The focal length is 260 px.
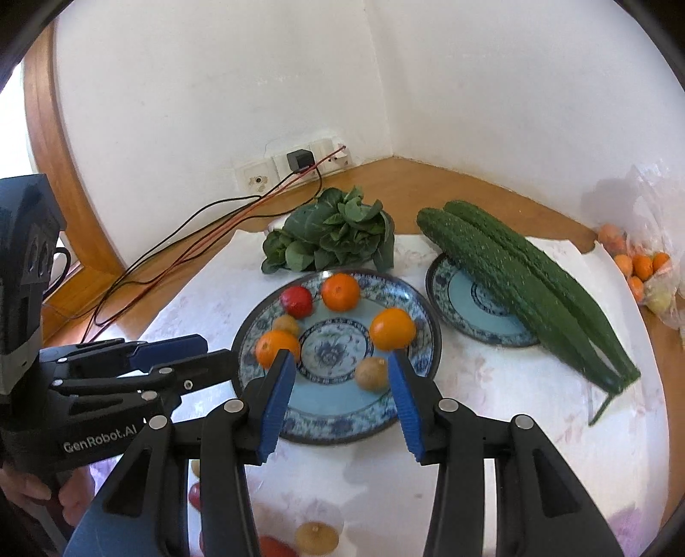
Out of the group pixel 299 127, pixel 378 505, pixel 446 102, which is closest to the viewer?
pixel 378 505

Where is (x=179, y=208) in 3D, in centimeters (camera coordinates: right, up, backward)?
(-35.6, 17.3, -47.1)

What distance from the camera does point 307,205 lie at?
279 mm

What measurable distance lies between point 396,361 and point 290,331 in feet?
0.425

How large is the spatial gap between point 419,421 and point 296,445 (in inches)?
4.98

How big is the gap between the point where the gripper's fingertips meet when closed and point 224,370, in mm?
70

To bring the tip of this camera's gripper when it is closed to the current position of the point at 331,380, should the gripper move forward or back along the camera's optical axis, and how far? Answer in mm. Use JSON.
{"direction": "forward", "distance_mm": 65}

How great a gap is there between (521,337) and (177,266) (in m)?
0.515

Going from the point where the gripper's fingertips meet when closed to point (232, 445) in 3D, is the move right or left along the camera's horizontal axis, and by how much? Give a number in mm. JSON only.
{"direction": "left", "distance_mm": 32}

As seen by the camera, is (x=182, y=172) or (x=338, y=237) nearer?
(x=338, y=237)

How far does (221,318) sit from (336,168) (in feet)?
1.608

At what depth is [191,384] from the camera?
0.110 metres

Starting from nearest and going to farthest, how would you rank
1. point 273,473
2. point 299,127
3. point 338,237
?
point 273,473 < point 338,237 < point 299,127

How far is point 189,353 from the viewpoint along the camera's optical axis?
155 millimetres

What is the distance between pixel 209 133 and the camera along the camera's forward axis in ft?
1.398

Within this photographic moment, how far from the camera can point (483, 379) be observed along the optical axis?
6.73 inches

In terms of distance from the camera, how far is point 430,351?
0.185m

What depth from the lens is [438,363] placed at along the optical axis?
0.170 metres

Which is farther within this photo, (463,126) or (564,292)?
(463,126)

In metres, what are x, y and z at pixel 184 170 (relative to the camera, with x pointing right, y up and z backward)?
(-0.332, 0.245, -0.439)

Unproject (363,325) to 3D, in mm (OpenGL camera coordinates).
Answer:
(17, -33, -230)

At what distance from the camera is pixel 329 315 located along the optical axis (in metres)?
0.246

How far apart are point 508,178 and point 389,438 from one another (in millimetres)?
490

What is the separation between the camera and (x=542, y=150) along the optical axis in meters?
0.303

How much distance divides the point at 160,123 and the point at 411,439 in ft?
2.016

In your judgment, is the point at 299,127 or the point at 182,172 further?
the point at 299,127

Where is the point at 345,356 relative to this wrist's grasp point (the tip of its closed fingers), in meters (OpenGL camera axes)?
(0.000, -0.019, -0.079)
